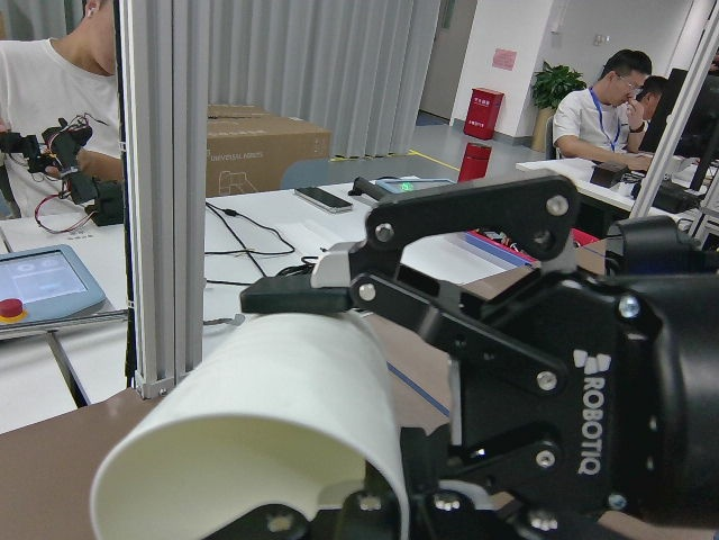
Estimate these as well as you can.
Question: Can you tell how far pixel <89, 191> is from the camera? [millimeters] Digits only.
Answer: 1049

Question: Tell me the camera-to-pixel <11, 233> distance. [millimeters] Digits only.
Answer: 986

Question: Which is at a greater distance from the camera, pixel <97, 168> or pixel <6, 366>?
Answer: pixel <97, 168>

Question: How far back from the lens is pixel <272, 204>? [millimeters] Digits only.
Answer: 1327

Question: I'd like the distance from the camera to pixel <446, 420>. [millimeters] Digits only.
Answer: 606

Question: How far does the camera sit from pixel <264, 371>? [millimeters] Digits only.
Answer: 139

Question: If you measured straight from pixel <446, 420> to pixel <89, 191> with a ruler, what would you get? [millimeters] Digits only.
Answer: 853

